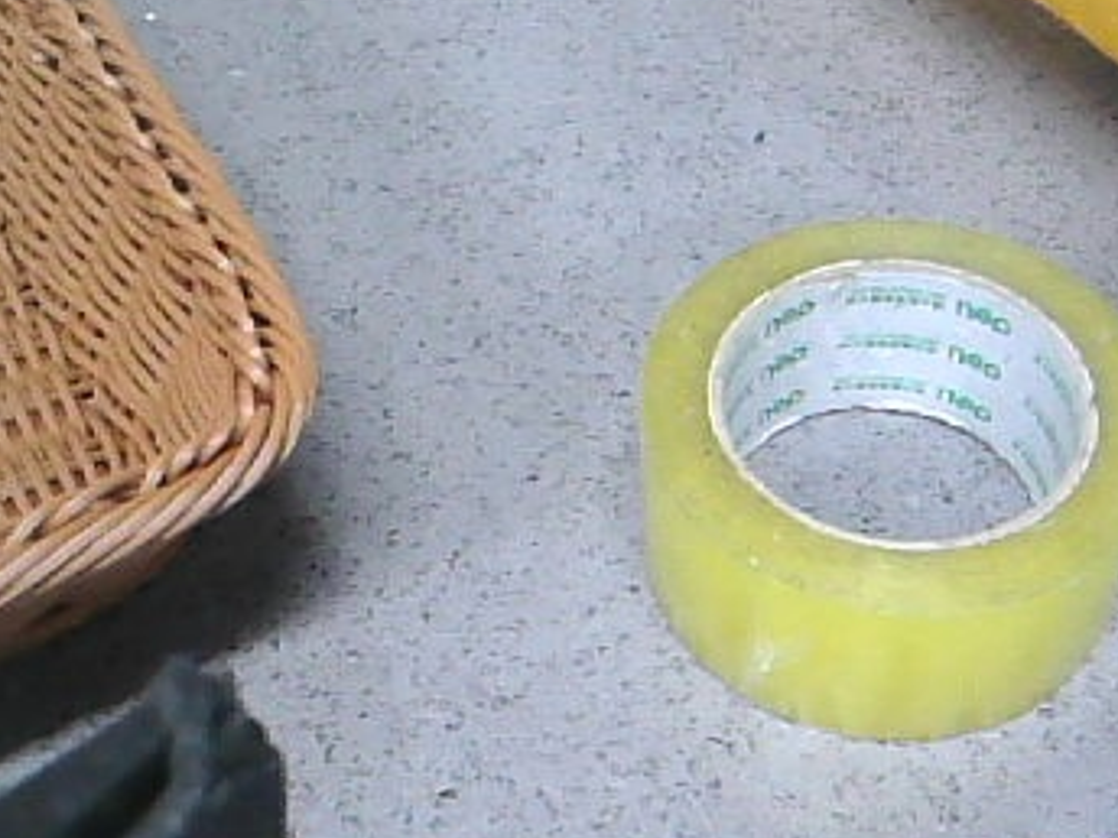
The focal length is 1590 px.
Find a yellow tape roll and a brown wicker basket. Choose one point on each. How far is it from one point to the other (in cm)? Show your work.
Yellow tape roll: pixel (862, 634), depth ≈ 30.5 cm
Brown wicker basket: pixel (27, 355), depth ≈ 37.2 cm
Offset in the image plane ≈ 19.9 cm
Depth offset = 37.2 − 30.5 = 6.7 cm
Straight-line distance = √(offset in the image plane² + depth offset²) = √(19.9² + 6.7²) = 21.0 cm
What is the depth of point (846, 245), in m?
0.36
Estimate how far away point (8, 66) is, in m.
0.39
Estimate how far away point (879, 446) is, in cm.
38.8
